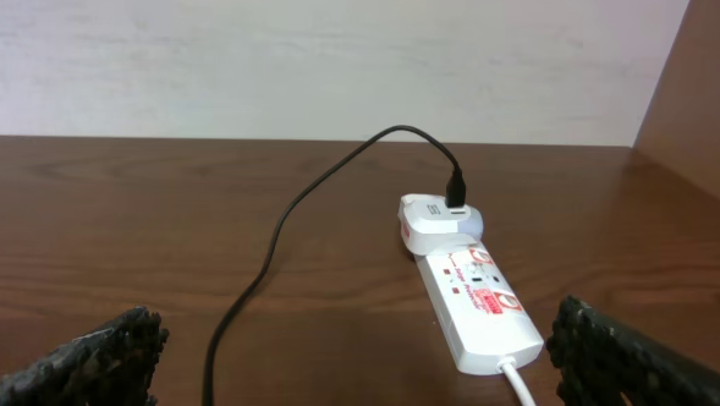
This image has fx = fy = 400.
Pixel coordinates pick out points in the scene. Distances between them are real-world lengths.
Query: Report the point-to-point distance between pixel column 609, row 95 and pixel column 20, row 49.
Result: Around 33.6 inches.
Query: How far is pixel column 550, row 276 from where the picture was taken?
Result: Depth: 14.9 inches.
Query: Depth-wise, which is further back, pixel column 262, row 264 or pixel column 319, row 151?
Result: pixel column 319, row 151
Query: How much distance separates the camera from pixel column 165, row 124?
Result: The depth is 22.4 inches.
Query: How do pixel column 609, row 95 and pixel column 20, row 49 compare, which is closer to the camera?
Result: Pixel column 20, row 49, by the look of it.
